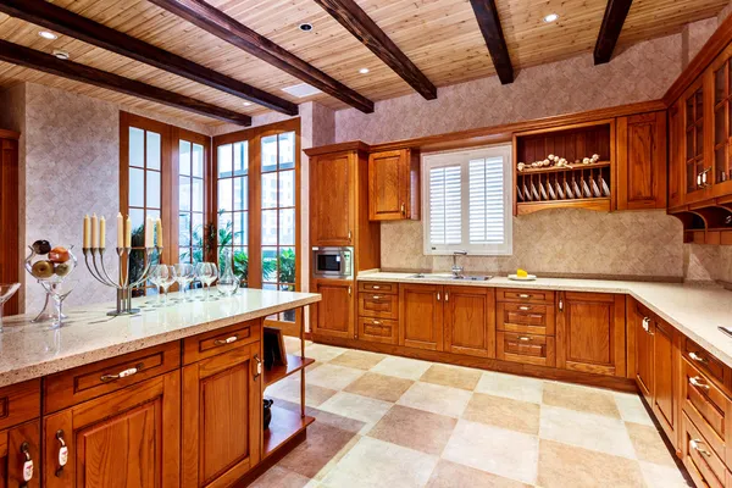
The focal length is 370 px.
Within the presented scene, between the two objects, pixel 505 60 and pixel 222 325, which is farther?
pixel 505 60

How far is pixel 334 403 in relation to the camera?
294 cm

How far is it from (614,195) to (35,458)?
156 inches

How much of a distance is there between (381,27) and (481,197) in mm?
2005

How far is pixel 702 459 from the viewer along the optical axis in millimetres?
1697

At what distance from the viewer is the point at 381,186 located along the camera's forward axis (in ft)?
14.5

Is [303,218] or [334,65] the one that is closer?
[334,65]

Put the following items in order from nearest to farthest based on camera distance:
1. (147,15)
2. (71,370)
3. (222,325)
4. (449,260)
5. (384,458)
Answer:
(71,370) < (222,325) < (384,458) < (147,15) < (449,260)

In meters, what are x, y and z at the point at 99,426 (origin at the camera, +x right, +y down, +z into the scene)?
(-0.91, 0.62, 1.28)

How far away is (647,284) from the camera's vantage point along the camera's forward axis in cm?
319

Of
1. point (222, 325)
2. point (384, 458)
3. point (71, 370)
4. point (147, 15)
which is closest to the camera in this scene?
point (71, 370)

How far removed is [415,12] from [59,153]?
13.3 feet

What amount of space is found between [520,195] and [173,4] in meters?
3.29

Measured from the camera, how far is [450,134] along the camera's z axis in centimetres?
393

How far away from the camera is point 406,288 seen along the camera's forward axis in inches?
158

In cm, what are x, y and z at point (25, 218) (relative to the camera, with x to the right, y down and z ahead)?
(-357, -26, 391)

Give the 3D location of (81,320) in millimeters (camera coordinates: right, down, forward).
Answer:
(-1245, 333, 1636)

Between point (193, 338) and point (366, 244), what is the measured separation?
3.00 metres

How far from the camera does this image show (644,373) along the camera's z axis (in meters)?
2.71

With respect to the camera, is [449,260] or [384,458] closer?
[384,458]

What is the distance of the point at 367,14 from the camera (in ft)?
9.63

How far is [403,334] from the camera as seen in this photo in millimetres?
4039

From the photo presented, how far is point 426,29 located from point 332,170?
6.05 feet
